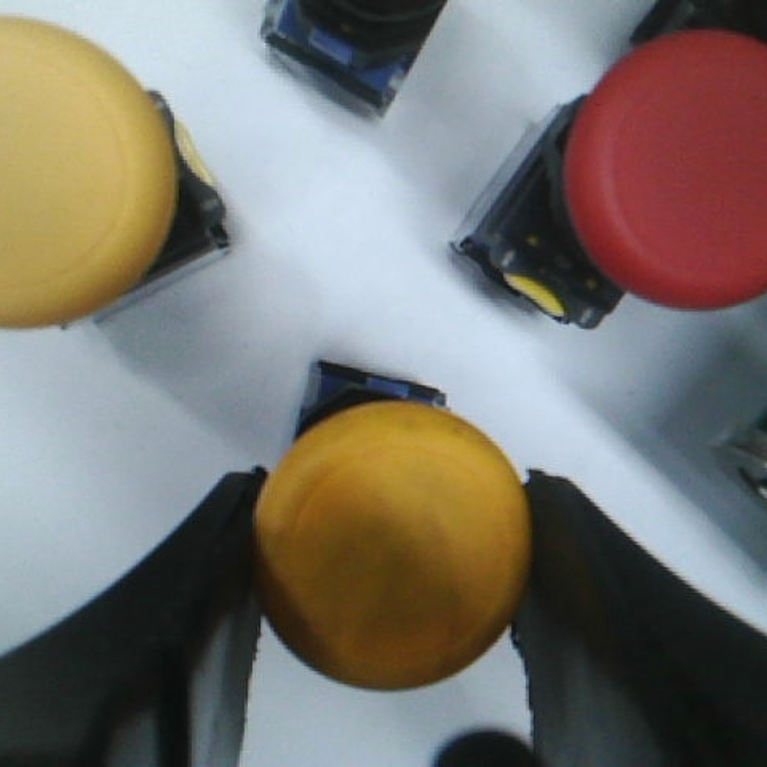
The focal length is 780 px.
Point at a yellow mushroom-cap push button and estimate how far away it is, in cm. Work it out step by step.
Pixel: (393, 515)
Edges: (393, 401), (393, 687)
Span in the image = 687 − 401 = 286 px
Physical span ≈ 3.8 cm
Depth = focal length × physical span ÷ span in the image = 780 × 3.8 ÷ 286 = 10.4 cm
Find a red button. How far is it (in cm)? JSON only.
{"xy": [702, 155], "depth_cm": 10.5}
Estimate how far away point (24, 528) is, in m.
0.168
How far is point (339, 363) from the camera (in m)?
0.175
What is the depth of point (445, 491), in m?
0.104
